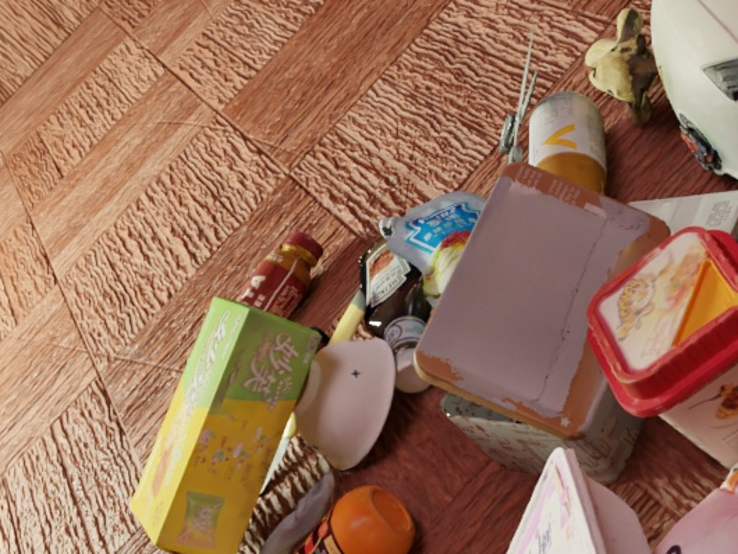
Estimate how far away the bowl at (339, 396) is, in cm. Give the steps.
Edge pixels: (381, 338), (334, 468)
Real span across the line of sight ≈ 11.9 cm
Span in pixels = √((381 - 334)² + (468 - 338)²) = 138 px
Focal length ≈ 1280 px
Depth = focal length × real span / span in pixels = 1280 × 11.9 / 138 = 110.4 cm
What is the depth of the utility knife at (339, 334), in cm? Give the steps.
Edge pixels: (361, 289), (268, 484)
Real span across the line of sight ≈ 19.8 cm
Span in pixels = √((361 - 268)² + (484 - 289)²) = 216 px
Depth = focal length × real span / span in pixels = 1280 × 19.8 / 216 = 117.3 cm
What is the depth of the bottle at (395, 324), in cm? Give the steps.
Edge pixels: (392, 251), (396, 389)
Real span across the line of sight ≈ 12.6 cm
Span in pixels = √((396 - 392)² + (389 - 251)²) = 138 px
Depth = focal length × real span / span in pixels = 1280 × 12.6 / 138 = 116.9 cm
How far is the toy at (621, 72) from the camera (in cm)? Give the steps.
Edge pixels: (636, 8), (636, 123)
Real span across the line of sight ≈ 10.3 cm
Span in pixels = 123 - 8 = 115 px
Depth = focal length × real span / span in pixels = 1280 × 10.3 / 115 = 114.6 cm
